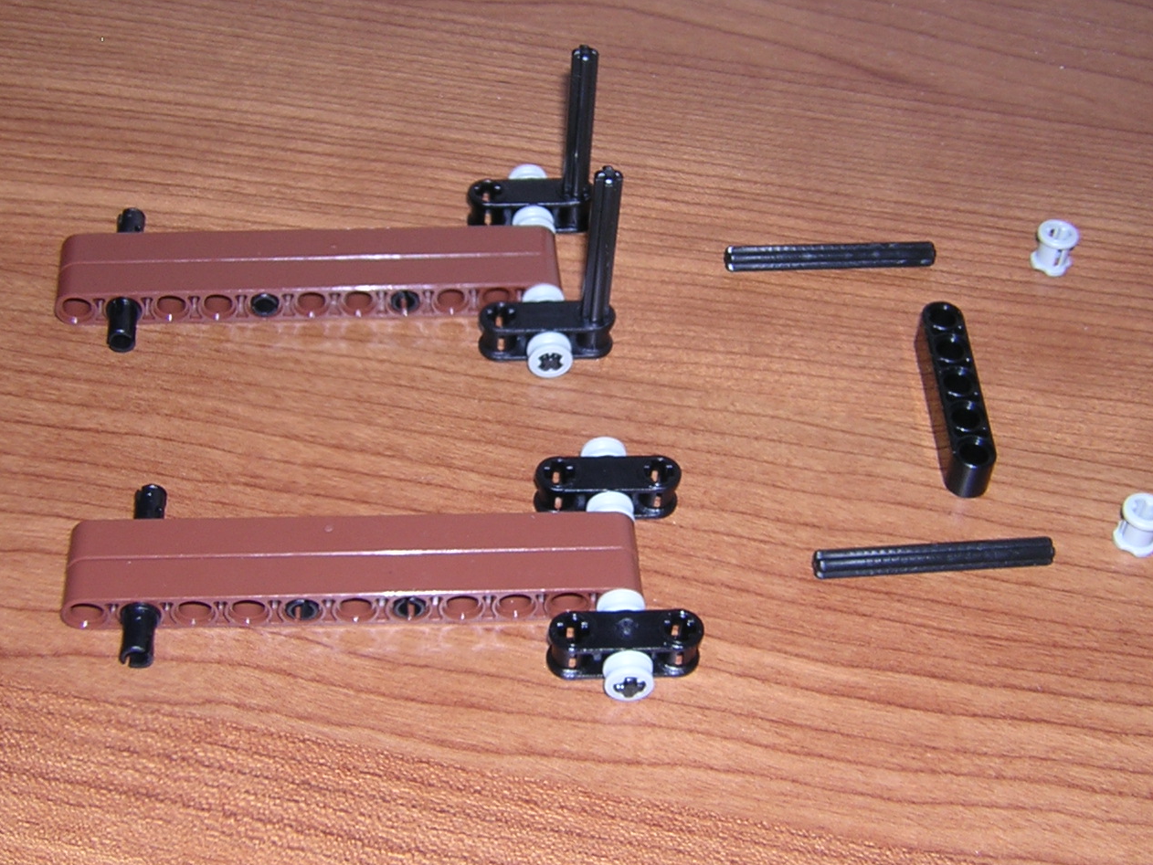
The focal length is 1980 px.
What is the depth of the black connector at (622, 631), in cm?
29.7
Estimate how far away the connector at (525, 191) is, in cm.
35.6
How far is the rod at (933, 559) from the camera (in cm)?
31.5
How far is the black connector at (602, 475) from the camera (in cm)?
32.0
